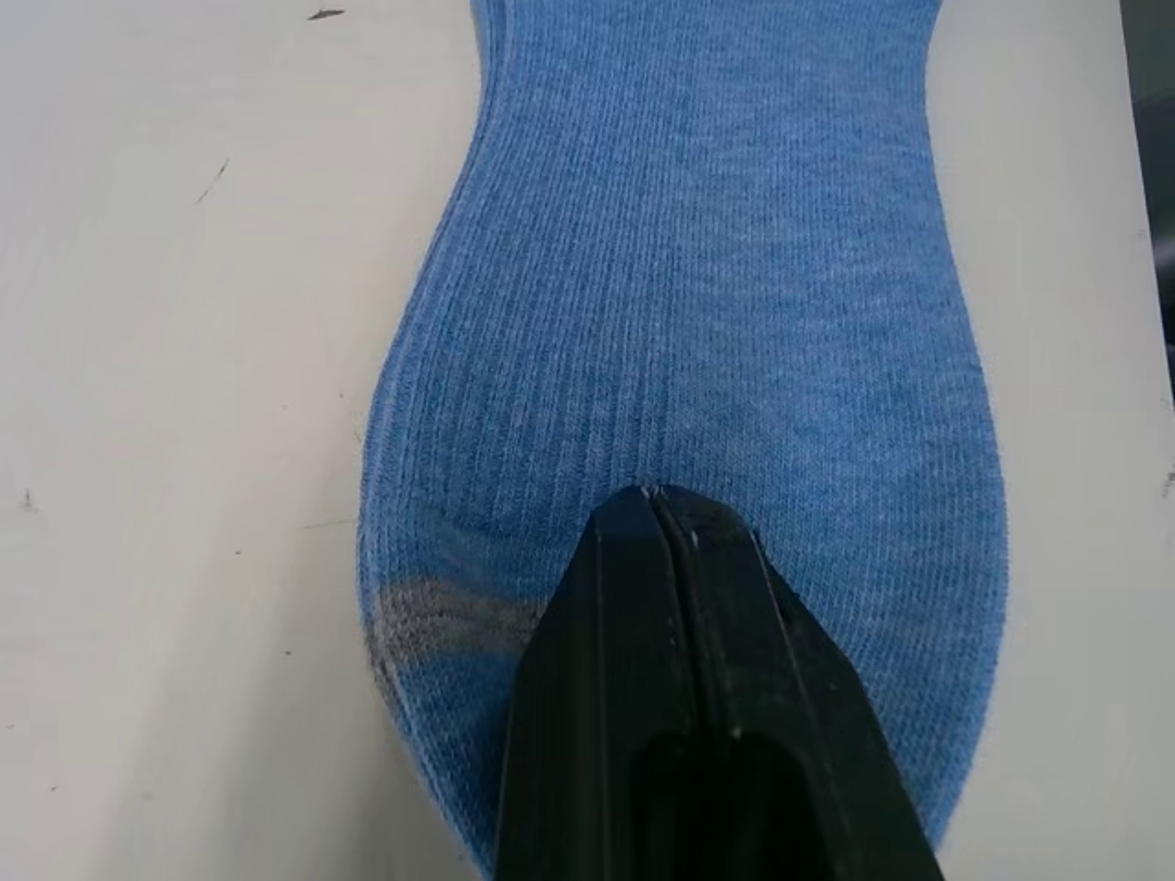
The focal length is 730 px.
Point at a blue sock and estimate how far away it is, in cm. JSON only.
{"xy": [687, 283], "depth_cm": 10.8}
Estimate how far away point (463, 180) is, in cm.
11.6
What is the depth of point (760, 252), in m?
0.11
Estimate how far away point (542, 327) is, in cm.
10.4
